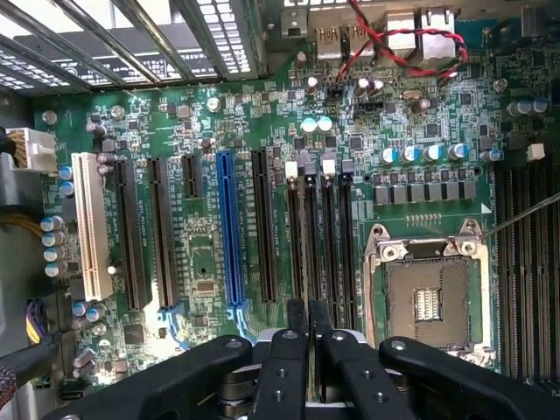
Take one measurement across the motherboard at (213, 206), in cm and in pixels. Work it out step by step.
True size ≈ 27.5 cm
Opposite edges: (45, 213), (494, 196)
Size in the image = √((494 − 45)² + (213 − 196)²) = 449 px
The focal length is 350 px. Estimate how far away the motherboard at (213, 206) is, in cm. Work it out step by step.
Depth = focal length × true size ÷ size in the image = 350 × 27.5 ÷ 449 = 21.4 cm
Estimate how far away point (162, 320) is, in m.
0.20
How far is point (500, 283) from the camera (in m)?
0.21
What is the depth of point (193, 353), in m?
0.10
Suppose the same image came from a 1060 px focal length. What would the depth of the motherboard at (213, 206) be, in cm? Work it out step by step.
Depth = focal length × true size ÷ size in the image = 1060 × 27.5 ÷ 449 = 64.9 cm
